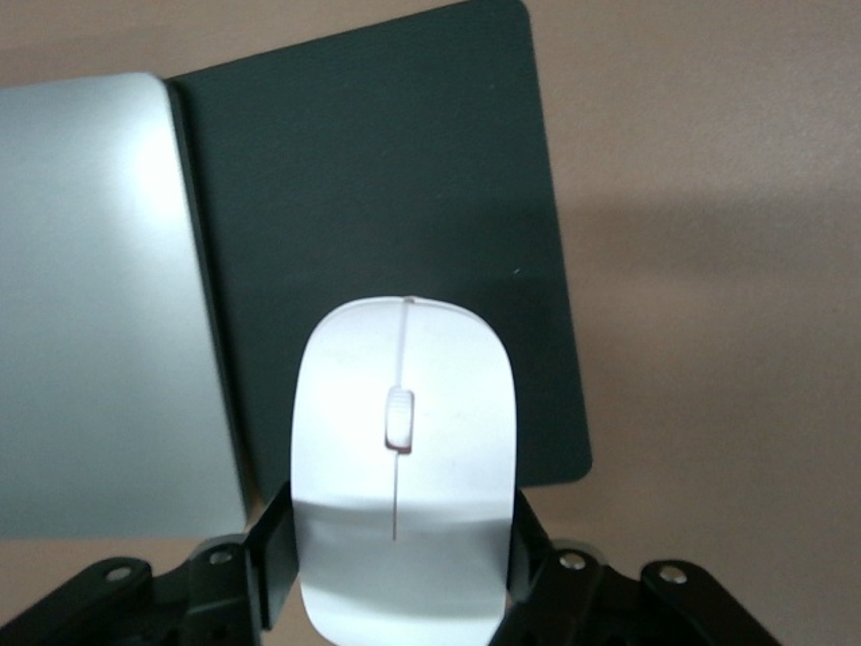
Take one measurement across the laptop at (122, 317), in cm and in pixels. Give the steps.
Actual span ≈ 21.4 cm
Edge pixels: (122, 76), (122, 537)
Apparent span = 537 − 76 = 461 px
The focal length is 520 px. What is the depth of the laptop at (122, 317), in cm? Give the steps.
Distance from the camera = focal length × actual span / apparent span = 520 × 21.4 / 461 = 24.1 cm
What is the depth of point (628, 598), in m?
0.108
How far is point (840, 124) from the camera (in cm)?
20.0
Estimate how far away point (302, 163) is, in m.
0.218
